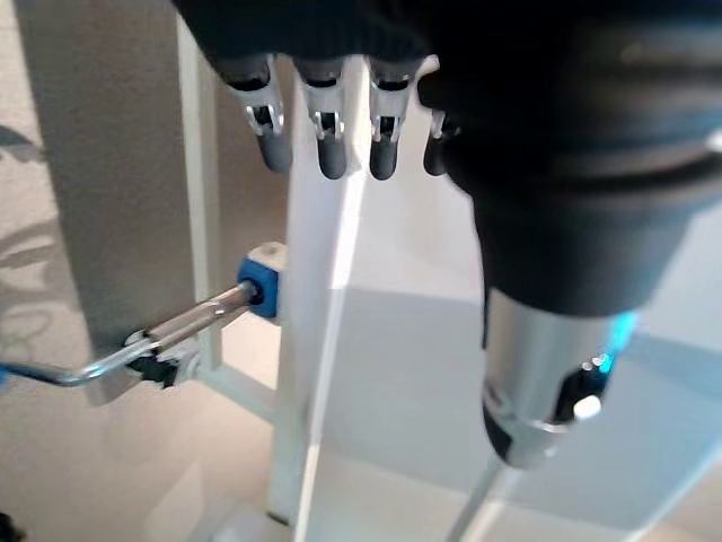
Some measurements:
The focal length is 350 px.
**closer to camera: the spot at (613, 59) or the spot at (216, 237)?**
spot at (613, 59)

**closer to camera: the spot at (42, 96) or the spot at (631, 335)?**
spot at (631, 335)

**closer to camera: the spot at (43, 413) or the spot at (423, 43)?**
spot at (423, 43)

